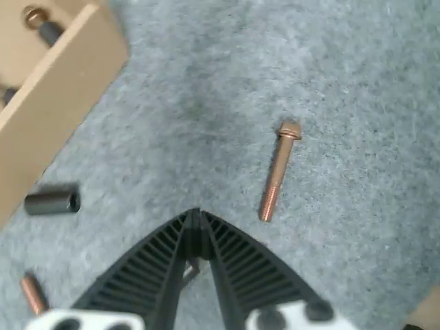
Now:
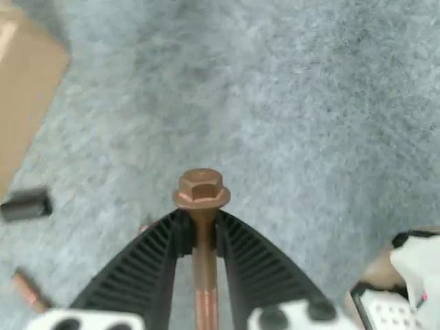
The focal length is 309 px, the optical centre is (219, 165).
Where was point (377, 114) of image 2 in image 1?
[424, 139]
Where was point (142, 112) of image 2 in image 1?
[187, 116]
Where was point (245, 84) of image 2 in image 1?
[292, 98]
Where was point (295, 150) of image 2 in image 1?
[338, 168]
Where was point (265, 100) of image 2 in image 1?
[311, 115]
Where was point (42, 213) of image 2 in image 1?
[69, 208]
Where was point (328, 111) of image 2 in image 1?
[375, 131]
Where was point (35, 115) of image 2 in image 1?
[83, 106]
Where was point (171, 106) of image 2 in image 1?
[216, 113]
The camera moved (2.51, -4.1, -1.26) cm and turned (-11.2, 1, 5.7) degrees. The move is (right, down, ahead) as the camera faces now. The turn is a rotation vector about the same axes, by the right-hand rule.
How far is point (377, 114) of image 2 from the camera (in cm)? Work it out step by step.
Same point in image 1: (424, 139)
Lens distortion: small
Corrected for the turn = (424, 139) rotated by (11.2, -1, -5.7) degrees = (418, 56)
Shift in y = 56 - 114 = -58 px
Pixels from centre = 56 - 165 = -109 px
Depth = (focal length * move down - pixels from centre * move ahead) / shift = (309 * (-4.1) - (-109) * (-1.26)) / (-58) = (-1266.9 - 137.34) / (-58) = -1404.24 / (-58) = 24.2 cm
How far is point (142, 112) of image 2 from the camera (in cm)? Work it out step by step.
Same point in image 1: (187, 116)
Lens distortion: small
Corrected for the turn = (187, 116) rotated by (11.2, -1, -5.7) degrees = (172, 55)
Shift in y = 55 - 112 = -57 px
Pixels from centre = 55 - 165 = -110 px
Depth = (focal length * move down - pixels from centre * move ahead) / shift = (309 * (-4.1) - (-110) * (-1.26)) / (-57) = (-1266.9 - 138.6) / (-57) = -1405.5 / (-57) = 24.7 cm
